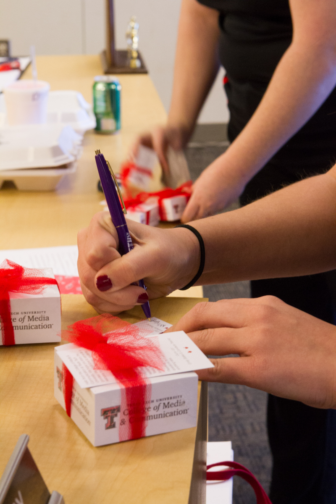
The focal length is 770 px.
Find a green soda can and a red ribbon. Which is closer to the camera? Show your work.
Green soda can: pixel (106, 103), depth ≈ 138.6 cm
Red ribbon: pixel (119, 360), depth ≈ 56.9 cm
Depths: 56.9 < 138.6
Answer: red ribbon
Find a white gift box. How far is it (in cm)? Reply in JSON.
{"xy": [111, 395], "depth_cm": 53.7}
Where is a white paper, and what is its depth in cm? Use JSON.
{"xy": [166, 344], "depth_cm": 59.3}
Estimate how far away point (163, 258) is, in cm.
71.3
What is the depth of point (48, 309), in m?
0.64
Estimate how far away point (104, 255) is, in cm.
70.0
